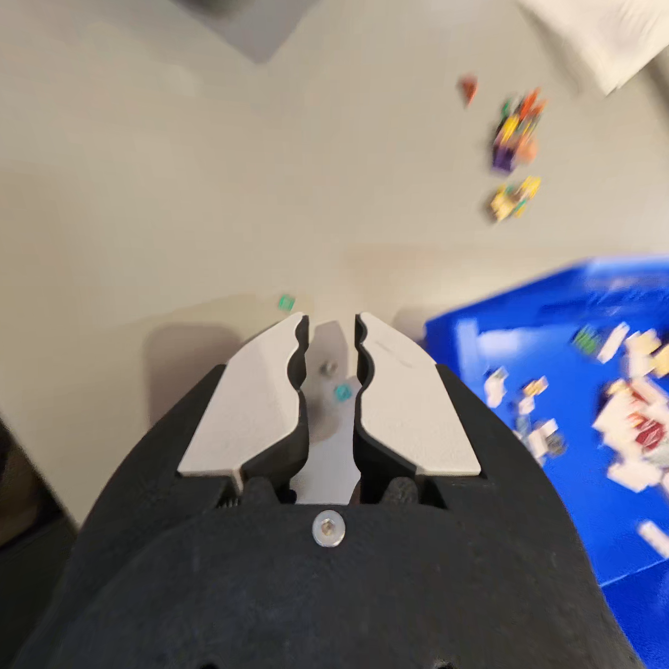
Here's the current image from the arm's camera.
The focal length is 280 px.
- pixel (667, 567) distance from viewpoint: 20.7 cm.
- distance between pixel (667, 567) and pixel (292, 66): 44.8 cm.
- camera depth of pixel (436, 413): 7.7 cm.
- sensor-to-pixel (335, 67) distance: 19.9 cm.
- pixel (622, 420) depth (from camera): 21.1 cm.
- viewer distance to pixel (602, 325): 22.3 cm.
